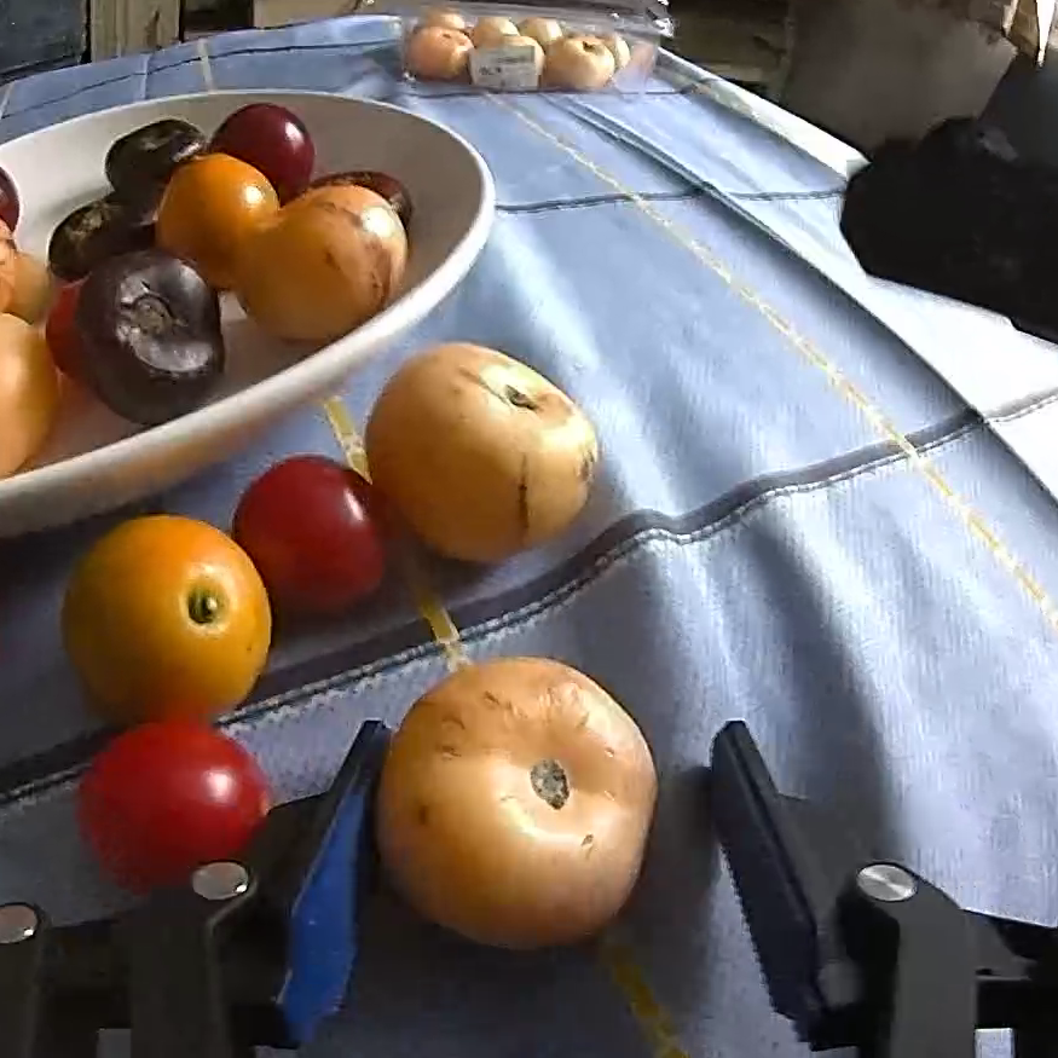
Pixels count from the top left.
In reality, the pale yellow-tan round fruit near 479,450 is 4.4 cm wide.
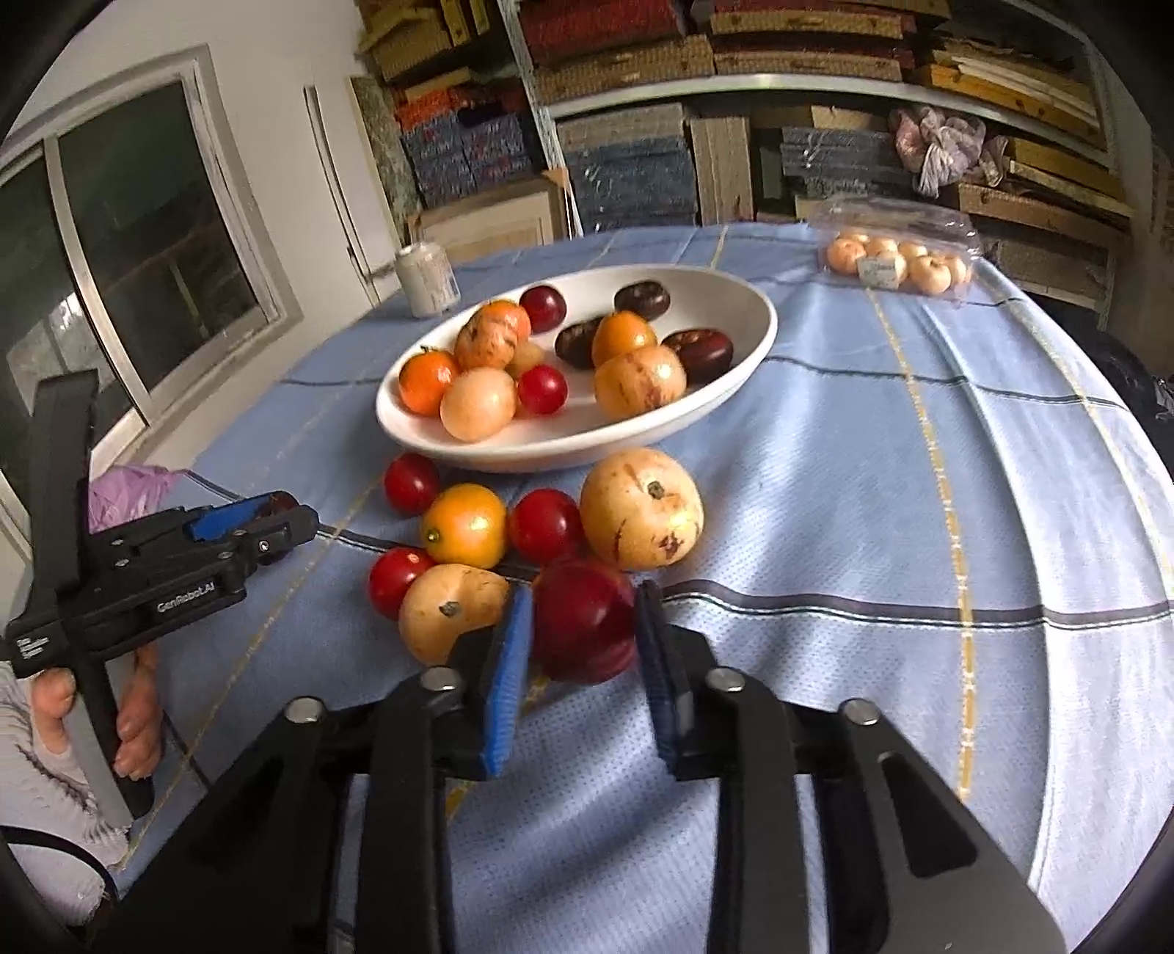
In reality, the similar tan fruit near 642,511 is 4.4 cm wide.
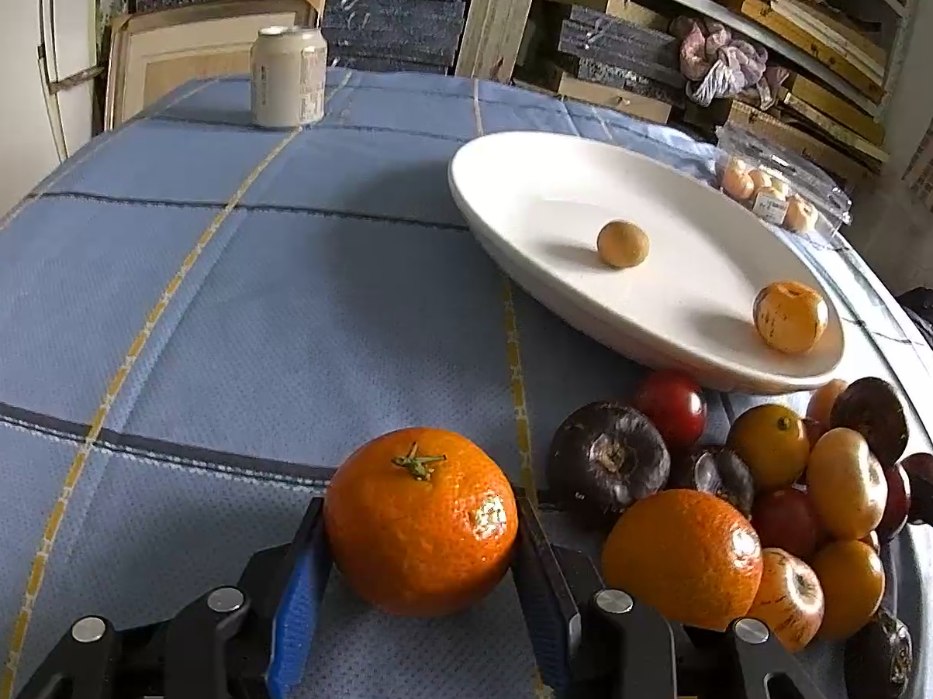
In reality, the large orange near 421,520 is 4.3 cm wide.
